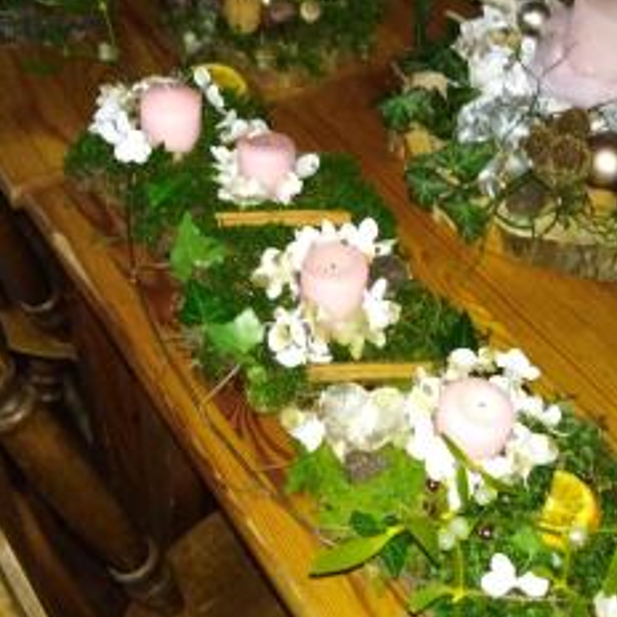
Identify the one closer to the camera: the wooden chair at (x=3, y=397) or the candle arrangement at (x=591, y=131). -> The wooden chair
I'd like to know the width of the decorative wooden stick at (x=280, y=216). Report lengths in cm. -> 1.0 cm
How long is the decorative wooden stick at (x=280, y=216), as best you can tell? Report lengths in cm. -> 8.6 cm
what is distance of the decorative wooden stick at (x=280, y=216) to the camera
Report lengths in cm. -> 83.2 cm
